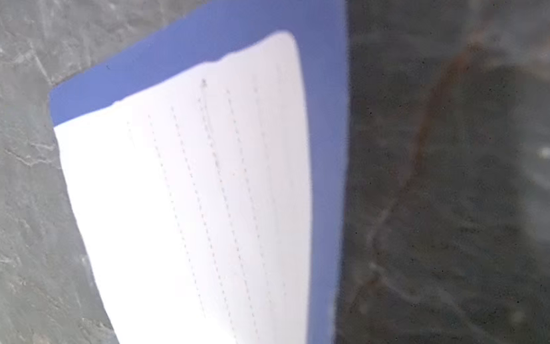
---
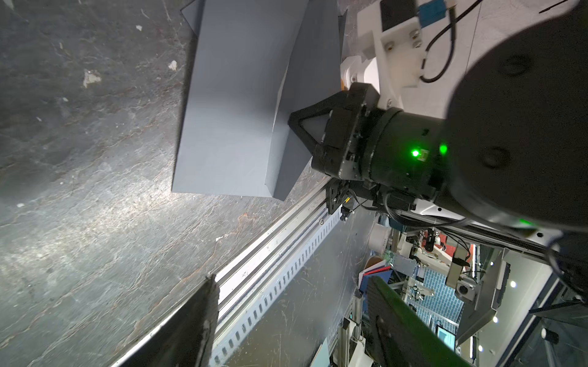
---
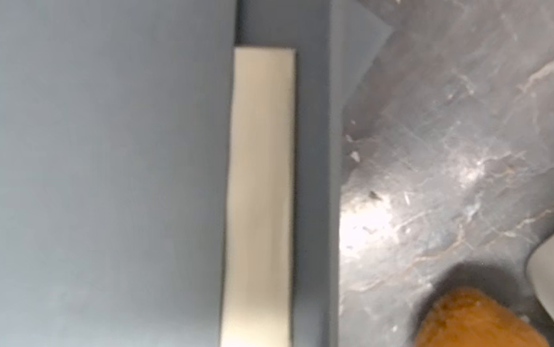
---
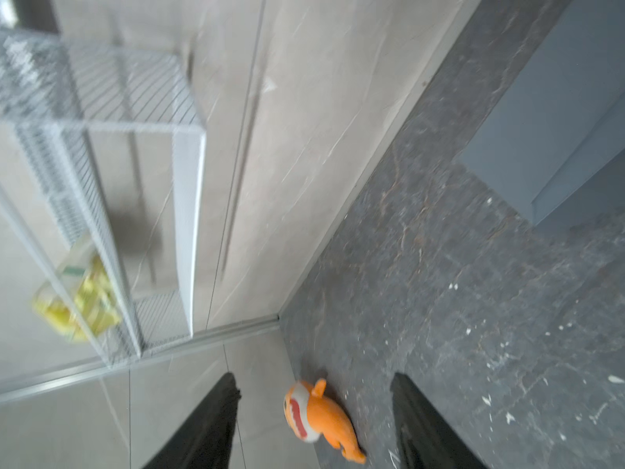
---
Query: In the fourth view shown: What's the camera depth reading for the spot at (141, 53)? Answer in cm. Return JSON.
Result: {"value_cm": 25}
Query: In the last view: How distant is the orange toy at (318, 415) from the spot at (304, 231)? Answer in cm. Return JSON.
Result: {"value_cm": 37}
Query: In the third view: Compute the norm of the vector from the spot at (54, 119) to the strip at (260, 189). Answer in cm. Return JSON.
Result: {"value_cm": 5}
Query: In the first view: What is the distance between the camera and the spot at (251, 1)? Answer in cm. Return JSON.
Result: {"value_cm": 7}
